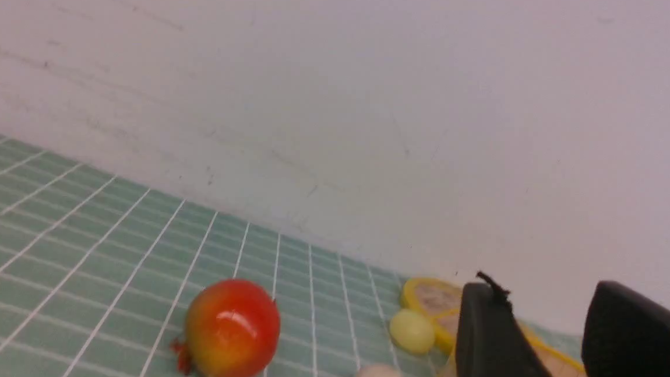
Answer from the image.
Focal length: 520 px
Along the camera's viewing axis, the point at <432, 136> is 66 cm out.
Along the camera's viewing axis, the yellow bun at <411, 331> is 55 cm out.
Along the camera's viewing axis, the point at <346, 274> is 69 cm out.
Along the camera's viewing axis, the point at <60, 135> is 63 cm out.
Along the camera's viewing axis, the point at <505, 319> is 10 cm out.
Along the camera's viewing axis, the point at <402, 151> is 67 cm out.
